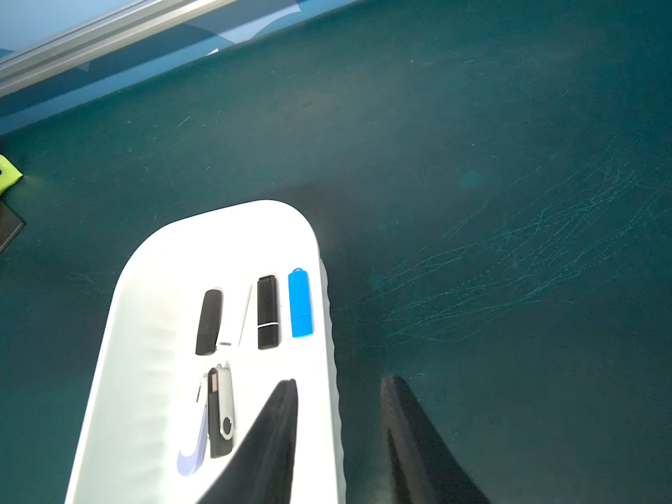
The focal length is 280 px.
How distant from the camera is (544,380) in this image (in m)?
0.191

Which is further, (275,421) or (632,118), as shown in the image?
(632,118)

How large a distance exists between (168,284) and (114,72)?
438mm

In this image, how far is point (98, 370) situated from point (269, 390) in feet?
0.390

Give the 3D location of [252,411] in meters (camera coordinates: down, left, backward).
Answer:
(0.117, 0.066, -0.227)

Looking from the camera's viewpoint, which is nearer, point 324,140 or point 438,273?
point 438,273

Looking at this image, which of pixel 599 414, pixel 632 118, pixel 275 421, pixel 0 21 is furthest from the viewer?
pixel 0 21

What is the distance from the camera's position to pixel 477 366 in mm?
203

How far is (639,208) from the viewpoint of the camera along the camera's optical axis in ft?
0.705

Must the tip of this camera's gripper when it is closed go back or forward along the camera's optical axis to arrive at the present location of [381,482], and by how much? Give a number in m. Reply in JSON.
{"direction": "forward", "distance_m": 0.094}

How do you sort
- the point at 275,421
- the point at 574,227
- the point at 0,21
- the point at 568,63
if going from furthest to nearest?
the point at 0,21 > the point at 568,63 > the point at 574,227 > the point at 275,421

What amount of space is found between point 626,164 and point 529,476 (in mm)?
232

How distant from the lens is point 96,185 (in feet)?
1.270

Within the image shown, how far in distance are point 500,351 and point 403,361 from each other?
68 millimetres

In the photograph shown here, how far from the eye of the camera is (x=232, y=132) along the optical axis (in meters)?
0.362

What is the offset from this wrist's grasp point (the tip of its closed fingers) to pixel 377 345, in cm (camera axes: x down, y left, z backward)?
(2.0, -3.3, -12.6)

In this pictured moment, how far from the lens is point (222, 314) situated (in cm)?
26.0

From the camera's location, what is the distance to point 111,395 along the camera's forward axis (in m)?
0.197

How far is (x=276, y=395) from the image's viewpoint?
0.277ft

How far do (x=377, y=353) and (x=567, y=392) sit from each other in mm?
122

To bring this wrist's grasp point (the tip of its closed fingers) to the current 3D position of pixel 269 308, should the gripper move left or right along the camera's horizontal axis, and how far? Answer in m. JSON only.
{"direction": "left", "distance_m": 0.057}

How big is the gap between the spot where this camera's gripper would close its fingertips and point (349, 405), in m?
0.130

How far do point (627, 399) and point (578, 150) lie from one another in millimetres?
180

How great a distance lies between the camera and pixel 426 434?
70 mm

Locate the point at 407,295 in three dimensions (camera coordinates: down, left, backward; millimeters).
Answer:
(32, -58, -232)

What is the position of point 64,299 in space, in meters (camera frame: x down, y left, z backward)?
(0.050, 0.311, -0.319)

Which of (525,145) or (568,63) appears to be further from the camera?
(568,63)
